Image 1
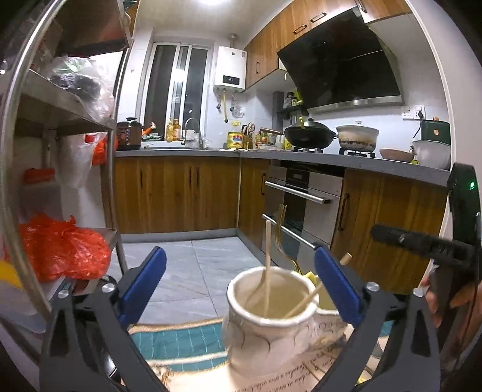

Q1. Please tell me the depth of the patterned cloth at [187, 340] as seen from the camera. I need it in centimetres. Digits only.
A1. 56.9

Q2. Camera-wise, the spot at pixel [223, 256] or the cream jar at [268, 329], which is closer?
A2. cream jar at [268, 329]

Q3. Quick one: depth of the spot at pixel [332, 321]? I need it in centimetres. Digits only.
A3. 15.5

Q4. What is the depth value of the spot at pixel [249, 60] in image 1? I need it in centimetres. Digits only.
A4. 168.4

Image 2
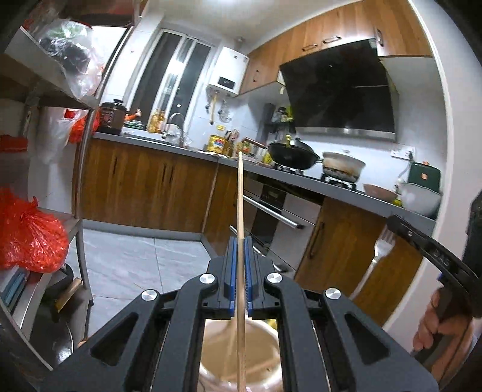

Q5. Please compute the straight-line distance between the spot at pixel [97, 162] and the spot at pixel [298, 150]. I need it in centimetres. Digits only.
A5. 142.4

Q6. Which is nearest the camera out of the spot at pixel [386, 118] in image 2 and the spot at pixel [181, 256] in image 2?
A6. spot at pixel [386, 118] in image 2

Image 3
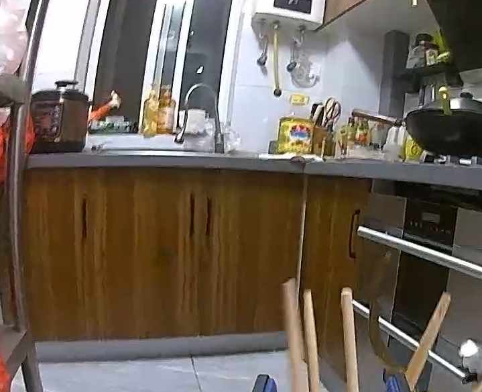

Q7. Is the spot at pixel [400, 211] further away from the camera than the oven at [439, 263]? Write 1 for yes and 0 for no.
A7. 1

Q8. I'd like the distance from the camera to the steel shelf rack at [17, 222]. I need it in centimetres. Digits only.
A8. 66.3

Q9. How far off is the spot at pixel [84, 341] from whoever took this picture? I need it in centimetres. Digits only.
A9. 145.7

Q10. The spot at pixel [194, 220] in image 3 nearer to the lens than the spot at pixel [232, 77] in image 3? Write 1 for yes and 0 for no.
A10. 1

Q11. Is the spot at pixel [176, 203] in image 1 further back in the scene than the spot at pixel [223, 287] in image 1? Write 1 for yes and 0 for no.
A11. 1

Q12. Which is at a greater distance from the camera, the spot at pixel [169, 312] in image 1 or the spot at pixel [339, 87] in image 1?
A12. spot at pixel [339, 87] in image 1

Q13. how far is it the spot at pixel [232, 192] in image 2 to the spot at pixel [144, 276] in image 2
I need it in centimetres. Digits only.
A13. 81.4

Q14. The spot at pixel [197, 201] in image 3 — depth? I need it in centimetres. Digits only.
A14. 152.6

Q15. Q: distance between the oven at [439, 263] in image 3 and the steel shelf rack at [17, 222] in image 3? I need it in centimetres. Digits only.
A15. 80.7

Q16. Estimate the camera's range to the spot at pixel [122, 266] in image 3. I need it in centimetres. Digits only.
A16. 147.6

